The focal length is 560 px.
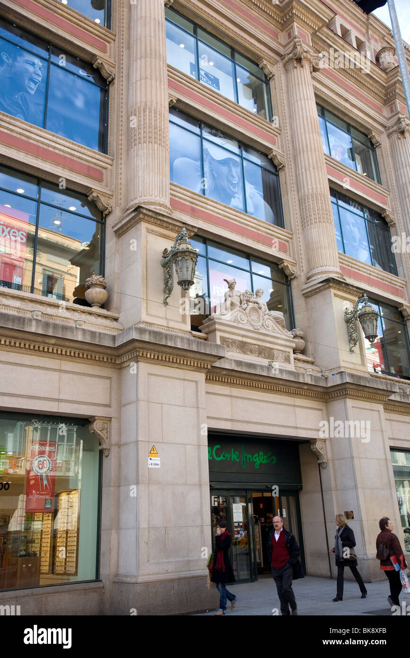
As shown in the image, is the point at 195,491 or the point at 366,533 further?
the point at 366,533

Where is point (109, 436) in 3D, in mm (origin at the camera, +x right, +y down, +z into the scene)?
(-2126, 2390, 12523)

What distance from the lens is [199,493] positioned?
497 inches

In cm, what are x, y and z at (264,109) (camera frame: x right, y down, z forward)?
(229, -840, 2147)

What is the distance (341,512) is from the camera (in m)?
16.8

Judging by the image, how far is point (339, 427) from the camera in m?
17.4

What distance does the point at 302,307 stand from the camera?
1928cm

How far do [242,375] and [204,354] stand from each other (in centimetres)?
224

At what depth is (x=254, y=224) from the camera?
18.8 metres

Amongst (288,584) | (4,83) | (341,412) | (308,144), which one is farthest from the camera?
(308,144)

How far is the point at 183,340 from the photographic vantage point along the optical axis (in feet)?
42.5

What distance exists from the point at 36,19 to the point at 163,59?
348cm

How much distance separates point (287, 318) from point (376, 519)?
6.90 meters

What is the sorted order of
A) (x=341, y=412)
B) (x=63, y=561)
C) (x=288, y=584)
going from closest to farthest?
(x=288, y=584) < (x=63, y=561) < (x=341, y=412)

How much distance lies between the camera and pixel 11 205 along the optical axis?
13.2 metres

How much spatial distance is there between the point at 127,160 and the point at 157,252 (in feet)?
10.4

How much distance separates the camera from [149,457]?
11938 mm

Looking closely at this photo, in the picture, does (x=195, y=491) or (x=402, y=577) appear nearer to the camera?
(x=402, y=577)

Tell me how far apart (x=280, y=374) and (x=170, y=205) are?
18.7ft

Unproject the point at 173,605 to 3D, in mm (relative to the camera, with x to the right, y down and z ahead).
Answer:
(-633, 5483, 11133)

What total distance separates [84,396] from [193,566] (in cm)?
431

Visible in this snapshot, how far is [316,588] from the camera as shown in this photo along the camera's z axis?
47.7 feet

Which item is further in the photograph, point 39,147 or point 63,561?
point 39,147
